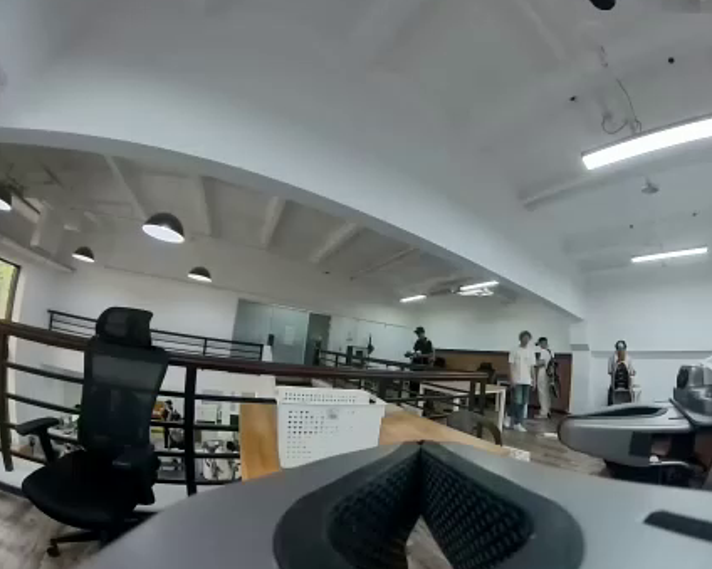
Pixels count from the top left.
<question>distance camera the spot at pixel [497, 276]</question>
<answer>196.4cm.</answer>
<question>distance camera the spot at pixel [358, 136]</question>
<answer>150.8cm.</answer>
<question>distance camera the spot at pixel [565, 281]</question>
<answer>259.5cm.</answer>
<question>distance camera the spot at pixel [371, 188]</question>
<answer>149.4cm.</answer>
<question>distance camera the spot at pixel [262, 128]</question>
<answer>127.6cm.</answer>
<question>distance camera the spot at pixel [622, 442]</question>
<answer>8.9cm.</answer>
